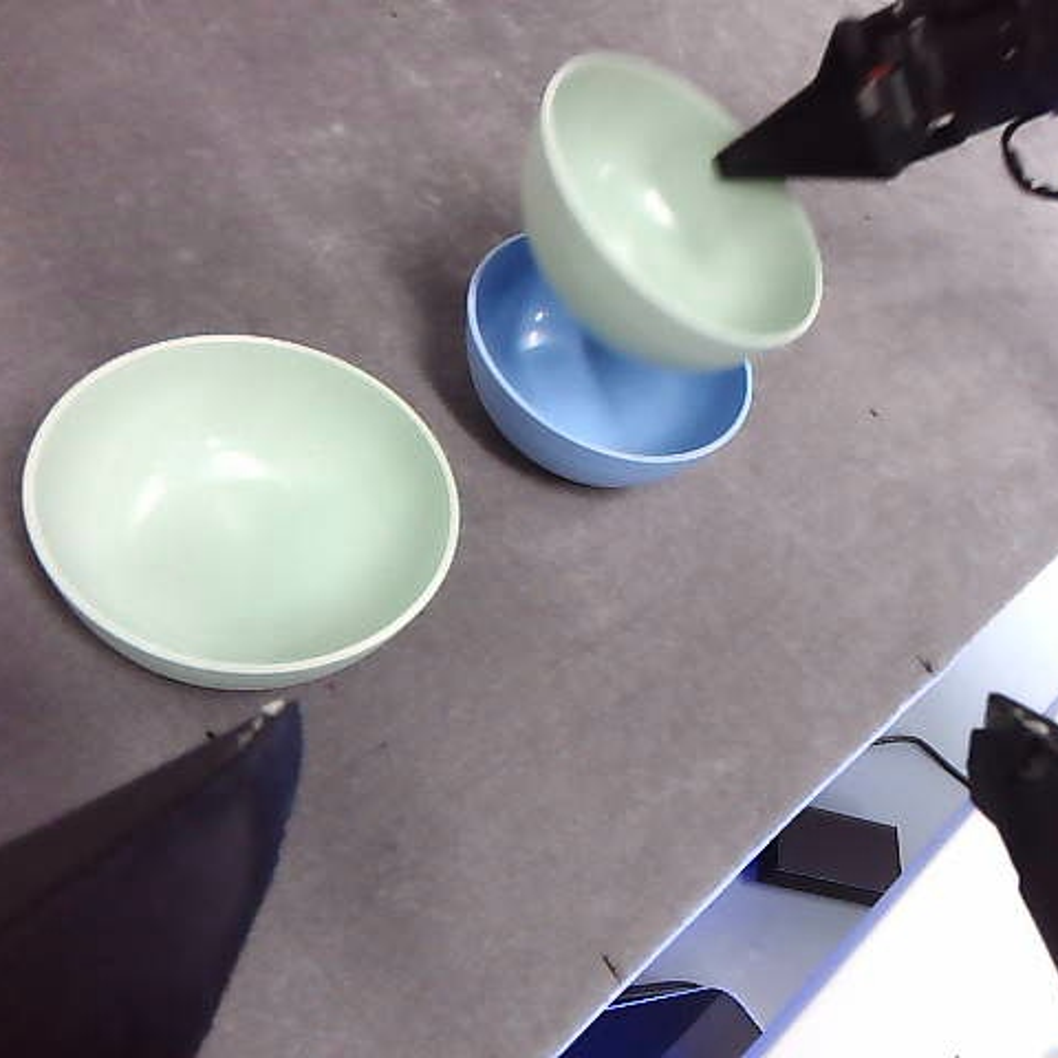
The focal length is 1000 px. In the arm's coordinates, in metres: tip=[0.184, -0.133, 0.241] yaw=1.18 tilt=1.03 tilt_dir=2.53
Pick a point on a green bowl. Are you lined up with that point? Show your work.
Green bowl: pixel (241, 508)
Where the gripper would land if it went straight down: (373, 1048)
Error right in the image ~ -0.081 m
Error up in the image ~ 0.182 m
Image right, in the arm's axes = (cos(yaw), sin(yaw)) = (cos(1.18), sin(1.18)) = (0.381, 0.925)
Image up, in the arm's axes = (-sin(yaw), cos(yaw)) = (-0.925, 0.381)
Move = error right * image right + error up * image up = -0.081 * (0.381, 0.925) + 0.182 * (-0.925, 0.381) = (-0.199, -0.006) m
Goal = tip + move = (0.184, -0.133) + (-0.199, -0.006) = (-0.015, -0.139) m
Length of the move = sqrt((-0.199)**2 + (-0.006)**2) = 0.199 m
Lined up (within 0.02 m)? 0.199 >= 0.02, so no
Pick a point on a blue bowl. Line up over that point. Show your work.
Blue bowl: pixel (609, 419)
Where the gripper would land if it went straight down: (373, 1048)
Error right in the image ~ 0.070 m
Error up in the image ~ 0.283 m
Image right, in the arm's axes = (cos(yaw), sin(yaw)) = (cos(1.18), sin(1.18)) = (0.381, 0.925)
Image up, in the arm's axes = (-sin(yaw), cos(yaw)) = (-0.925, 0.381)
Move = error right * image right + error up * image up = 0.070 * (0.381, 0.925) + 0.283 * (-0.925, 0.381) = (-0.235, 0.173) m
Goal = tip + move = (0.184, -0.133) + (-0.235, 0.173) = (-0.051, 0.040) m
Length of the move = sqrt((-0.235)**2 + 0.173**2) = 0.292 m
Lined up before moving (within 0.02 m)? 0.292 >= 0.02, so no
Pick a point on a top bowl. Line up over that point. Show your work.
Top bowl: pixel (693, 270)
Where the gripper would land if it went straight down: (373, 1048)
Error right in the image ~ 0.087 m
Error up in the image ~ 0.326 m
Image right, in the arm's axes = (cos(yaw), sin(yaw)) = (cos(1.18), sin(1.18)) = (0.381, 0.925)
Image up, in the arm's axes = (-sin(yaw), cos(yaw)) = (-0.925, 0.381)
Move = error right * image right + error up * image up = 0.087 * (0.381, 0.925) + 0.326 * (-0.925, 0.381) = (-0.268, 0.205) m
Goal = tip + move = (0.184, -0.133) + (-0.268, 0.205) = (-0.084, 0.072) m
Length of the move = sqrt((-0.268)**2 + 0.205**2) = 0.337 m
Lined up before moving (within 0.02 m)? 0.337 >= 0.02, so no
